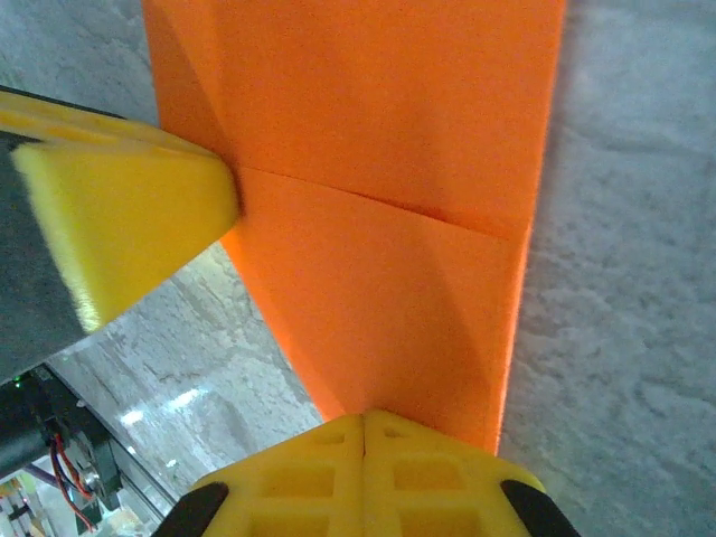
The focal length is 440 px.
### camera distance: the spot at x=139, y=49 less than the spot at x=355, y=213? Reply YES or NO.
NO

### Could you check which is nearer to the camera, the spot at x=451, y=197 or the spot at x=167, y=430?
spot at x=451, y=197

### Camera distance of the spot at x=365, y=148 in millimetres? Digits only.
74

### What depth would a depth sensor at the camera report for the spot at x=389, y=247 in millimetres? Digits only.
76

